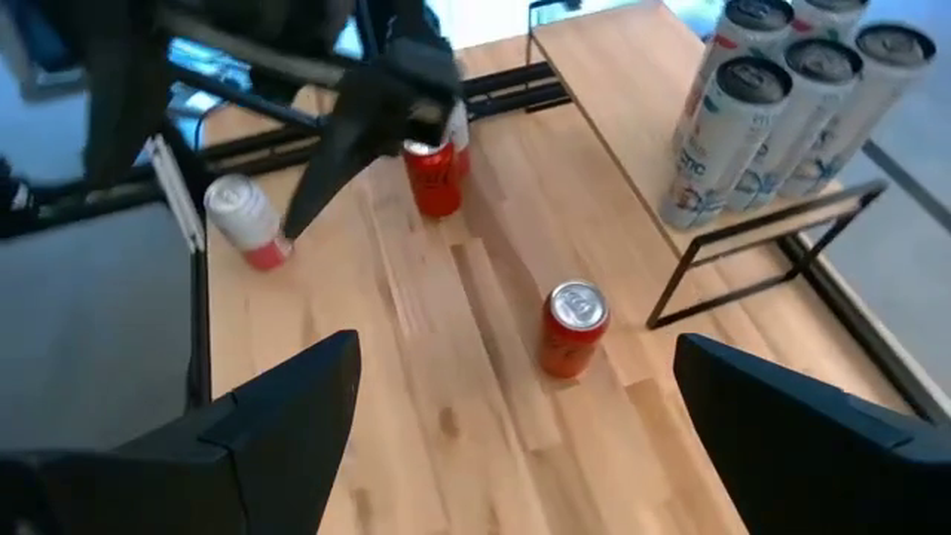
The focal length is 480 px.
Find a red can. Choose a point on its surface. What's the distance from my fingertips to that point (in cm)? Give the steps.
Where the fingertips would meet: pixel (531, 348), depth ≈ 10.9 cm
Red can: pixel (575, 303), depth ≈ 45.6 cm
Forward = object depth - fingertip depth = 45.6 - 10.9 = 34.7 cm
Right of the fingertips ≈ 7.5 cm
Down from the fingertips ≈ 1.7 cm
Straight-line distance = √(forward² + right² + down²) = √(34.7² + 7.5² + 1.7²) = 35.5 cm
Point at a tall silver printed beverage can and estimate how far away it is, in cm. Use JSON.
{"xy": [751, 83], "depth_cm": 34.5}
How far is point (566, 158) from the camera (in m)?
0.72
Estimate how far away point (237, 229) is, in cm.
55.1
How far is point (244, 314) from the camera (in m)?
0.60
